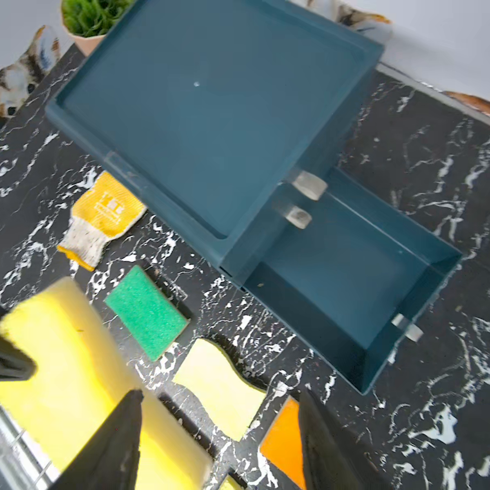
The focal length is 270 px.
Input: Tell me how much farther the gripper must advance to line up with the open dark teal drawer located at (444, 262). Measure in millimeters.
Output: Roughly 224 millimeters.
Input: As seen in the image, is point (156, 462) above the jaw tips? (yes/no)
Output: No.
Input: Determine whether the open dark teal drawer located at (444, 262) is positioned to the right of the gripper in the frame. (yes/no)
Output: Yes
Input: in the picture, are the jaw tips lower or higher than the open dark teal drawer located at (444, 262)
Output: Lower.
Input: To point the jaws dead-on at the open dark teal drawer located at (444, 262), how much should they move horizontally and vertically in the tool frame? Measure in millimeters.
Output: Right by 263 millimeters / down by 71 millimeters.
